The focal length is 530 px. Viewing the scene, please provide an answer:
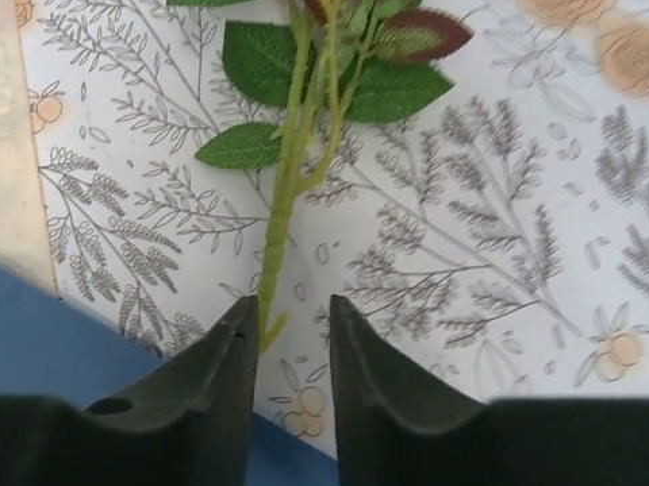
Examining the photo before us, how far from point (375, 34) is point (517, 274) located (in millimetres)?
94

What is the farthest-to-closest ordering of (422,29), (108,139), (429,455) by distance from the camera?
(108,139) > (422,29) > (429,455)

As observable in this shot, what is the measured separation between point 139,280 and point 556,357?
0.475ft

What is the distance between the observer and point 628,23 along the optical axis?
19.7cm

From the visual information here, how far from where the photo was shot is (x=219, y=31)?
7.65 inches

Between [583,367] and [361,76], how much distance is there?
0.402 ft

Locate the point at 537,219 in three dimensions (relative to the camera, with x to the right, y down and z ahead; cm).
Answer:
(7.4, -0.8, 18.8)

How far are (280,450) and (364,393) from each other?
0.349 ft

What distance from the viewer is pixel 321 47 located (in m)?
0.18

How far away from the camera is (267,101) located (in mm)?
187

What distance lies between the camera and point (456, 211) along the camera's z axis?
0.19 meters

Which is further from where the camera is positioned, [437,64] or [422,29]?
[437,64]

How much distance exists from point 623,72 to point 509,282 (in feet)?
0.29

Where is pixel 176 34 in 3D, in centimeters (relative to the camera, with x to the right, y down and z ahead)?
(-5.5, -7.8, 19.4)

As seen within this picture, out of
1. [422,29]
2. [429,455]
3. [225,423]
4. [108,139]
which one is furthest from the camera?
[108,139]

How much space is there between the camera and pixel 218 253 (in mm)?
185

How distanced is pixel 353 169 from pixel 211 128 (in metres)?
0.05

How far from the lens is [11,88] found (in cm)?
19.0

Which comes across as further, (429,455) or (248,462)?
(248,462)

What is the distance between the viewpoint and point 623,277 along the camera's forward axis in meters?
0.19

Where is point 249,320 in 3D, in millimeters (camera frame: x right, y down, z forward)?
(-18, 18, 124)

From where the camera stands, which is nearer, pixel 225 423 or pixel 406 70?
pixel 225 423

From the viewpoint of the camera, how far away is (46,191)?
186 mm
